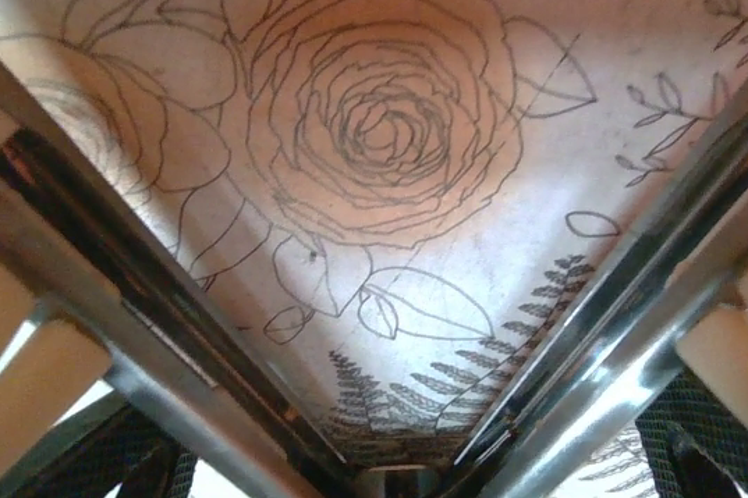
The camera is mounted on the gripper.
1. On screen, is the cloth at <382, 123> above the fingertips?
yes
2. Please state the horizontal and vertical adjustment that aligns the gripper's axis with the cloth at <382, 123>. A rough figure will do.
left 6 mm, then up 49 mm
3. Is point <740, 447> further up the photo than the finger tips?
no
